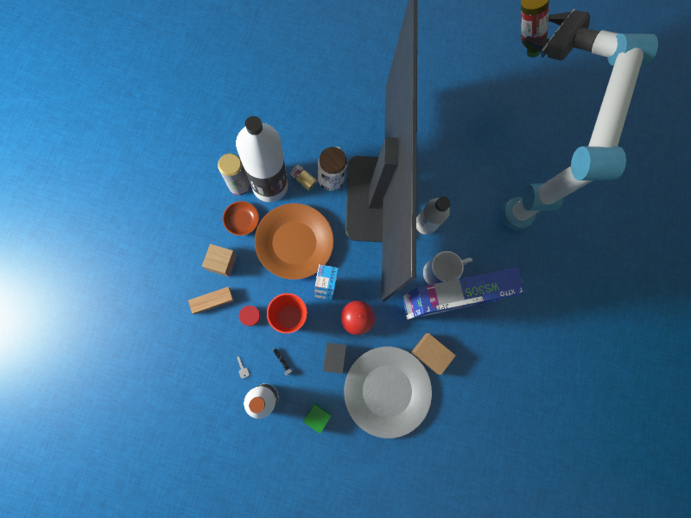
Query: Any idea how far the can seen at <234, 173> is from the plate seen at <388, 392>? Measure in cm. Tell me briefly.
Result: About 59.7 cm.
Query: Check whether the distance from the camera to the spot at pixel <276, 395> is below 170 cm. Reply YES or NO.
Result: YES
Query: How far away does the mug seen at <444, 268> sit from the point where this was shot? Measure in cm. Answer in a sentence.
Result: That's 111.6 cm.
Query: Tell me if the plate seen at <388, 392> is nearer to the camera than 190 cm. Reply YES or NO.
Result: YES
Query: For this image, determine the depth of the battery seen at <303, 178>. Measure in cm. Tell me briefly.
Result: Maybe 110.9 cm.
